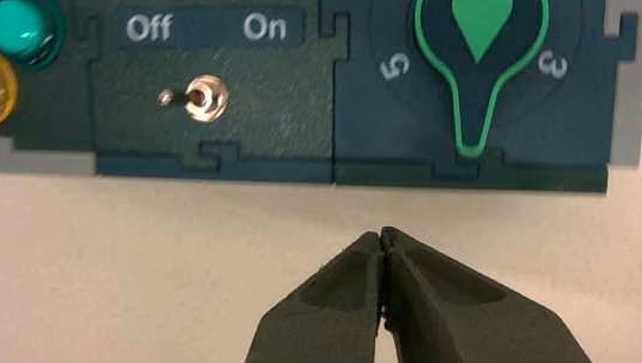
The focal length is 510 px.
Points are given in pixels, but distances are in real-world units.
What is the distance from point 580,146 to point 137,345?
281 millimetres

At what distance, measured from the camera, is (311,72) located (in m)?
0.185

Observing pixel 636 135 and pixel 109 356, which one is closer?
pixel 636 135

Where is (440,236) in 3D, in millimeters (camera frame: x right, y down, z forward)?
(66, 30, 274)

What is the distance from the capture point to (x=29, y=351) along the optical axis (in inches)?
13.52

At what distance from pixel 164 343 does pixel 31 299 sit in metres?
0.093

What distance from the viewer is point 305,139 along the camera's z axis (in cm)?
19.0

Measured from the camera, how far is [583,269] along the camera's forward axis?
0.261 meters

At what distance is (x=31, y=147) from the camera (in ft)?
0.700

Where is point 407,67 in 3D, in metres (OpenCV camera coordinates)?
(0.031, -0.041, 0.177)

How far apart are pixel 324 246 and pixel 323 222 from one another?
1.4cm

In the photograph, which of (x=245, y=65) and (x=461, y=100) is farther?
(x=245, y=65)

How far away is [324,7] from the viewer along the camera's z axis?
7.06 inches

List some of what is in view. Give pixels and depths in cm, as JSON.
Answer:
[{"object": "knob", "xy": [480, 33], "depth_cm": 15.1}]

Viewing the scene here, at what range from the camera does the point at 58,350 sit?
33.8 centimetres

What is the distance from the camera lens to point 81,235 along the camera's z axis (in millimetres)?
320

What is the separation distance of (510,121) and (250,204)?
0.538 feet

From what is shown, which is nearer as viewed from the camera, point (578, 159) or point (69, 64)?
point (578, 159)
